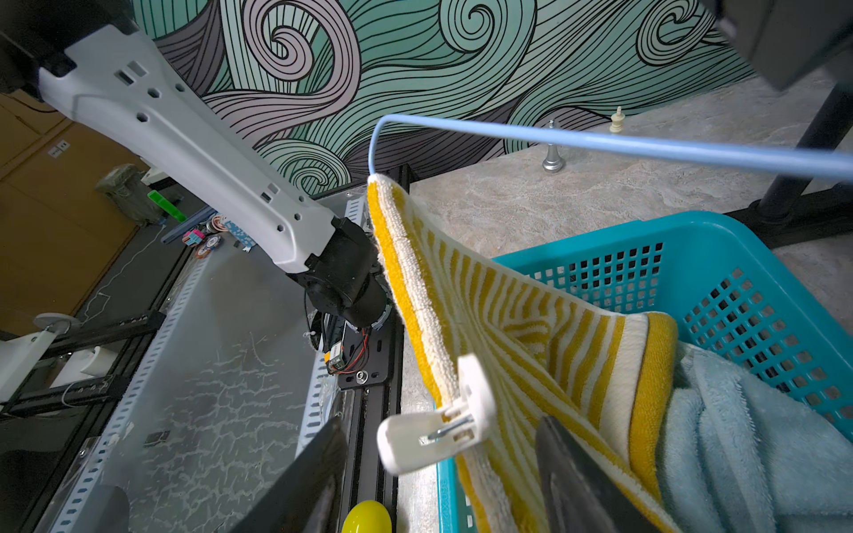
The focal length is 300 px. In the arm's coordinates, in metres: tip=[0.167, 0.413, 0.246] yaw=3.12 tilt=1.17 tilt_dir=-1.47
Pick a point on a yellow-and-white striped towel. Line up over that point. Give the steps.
Yellow-and-white striped towel: at (575, 361)
Going straight down, the gripper lands at: (436, 434)
Offset right in the image ≈ 0.075 m
Offset up in the image ≈ 0.078 m
Image right, in the arm's axes = (cos(yaw), sin(yaw)) = (cos(3.12), sin(3.12)) = (-1.000, 0.022)
Image up, in the arm's axes = (-sin(yaw), cos(yaw)) = (-0.022, -1.000)
Move = offset right * image right + offset up * image up = 0.075 * (-1.000, 0.022) + 0.078 * (-0.022, -1.000) = (-0.077, -0.076) m
Goal = tip + move = (0.167, 0.413) + (-0.077, -0.076) = (0.090, 0.337) m
Distance to move = sqrt((-0.077)^2 + (-0.076)^2) = 0.108 m
Lined up before the move (within 0.02 m)? 0.108 >= 0.02, so no
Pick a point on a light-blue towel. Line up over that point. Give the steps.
Light-blue towel: at (753, 459)
Going straight down, the gripper lands at: (436, 434)
Offset right in the image ≈ 0.143 m
Offset up in the image ≈ 0.007 m (as if seen from straight overhead; perspective puts the point's pixel below the landing spot)
Image right, in the arm's axes = (cos(yaw), sin(yaw)) = (cos(3.12), sin(3.12)) = (-1.000, 0.022)
Image up, in the arm's axes = (-sin(yaw), cos(yaw)) = (-0.022, -1.000)
Move = offset right * image right + offset up * image up = 0.143 * (-1.000, 0.022) + 0.007 * (-0.022, -1.000) = (-0.143, -0.004) m
Goal = tip + move = (0.167, 0.413) + (-0.143, -0.004) = (0.024, 0.409) m
Distance to move = sqrt((-0.143)^2 + (-0.004)^2) = 0.143 m
Lined up before the move (within 0.02 m)? 0.143 >= 0.02, so no
